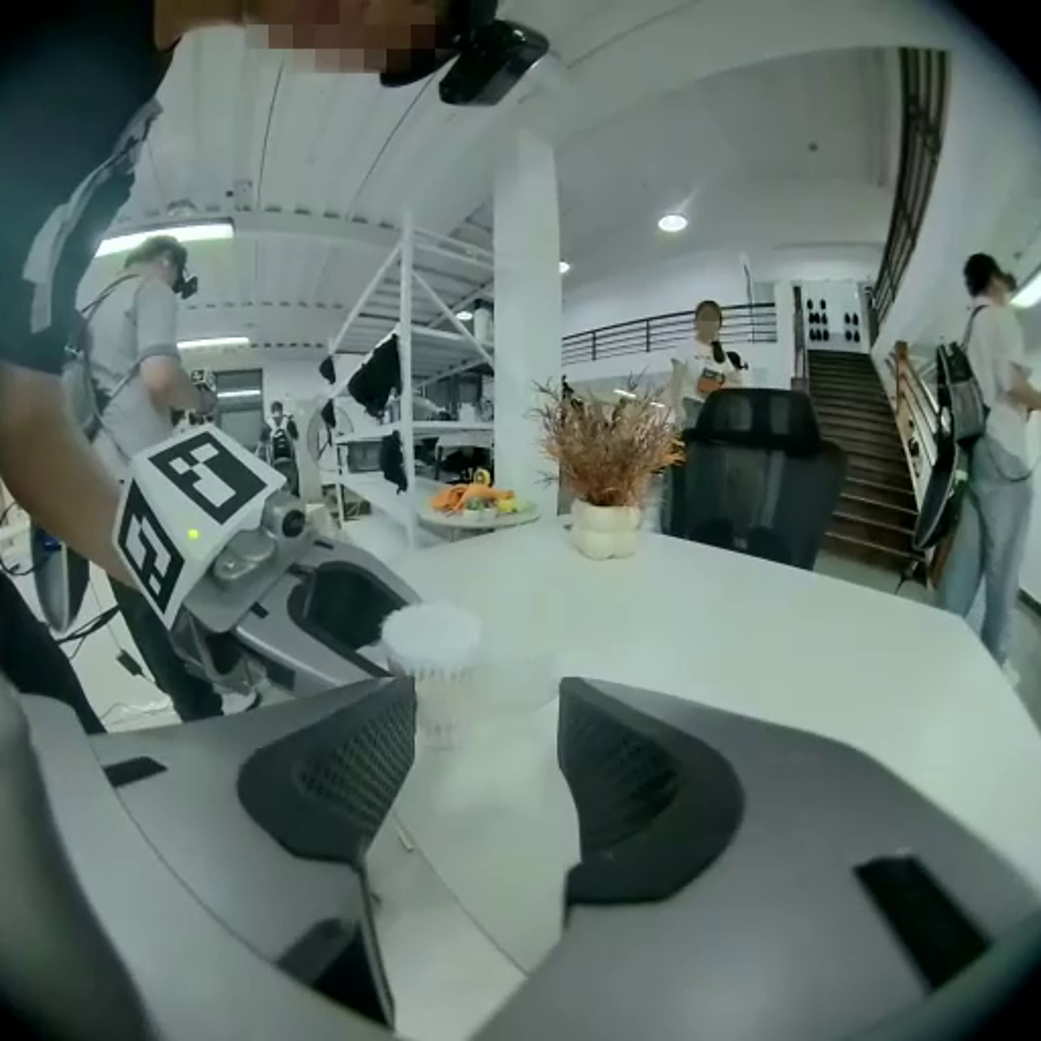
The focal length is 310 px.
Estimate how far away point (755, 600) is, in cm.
32.1
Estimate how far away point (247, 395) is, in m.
3.985
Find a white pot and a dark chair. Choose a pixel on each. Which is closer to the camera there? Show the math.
White pot: pixel (606, 529), depth ≈ 42.0 cm
Dark chair: pixel (757, 491), depth ≈ 67.5 cm
Compare the depths: 42.0 < 67.5
Closer to the camera: white pot
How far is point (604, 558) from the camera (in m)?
0.444
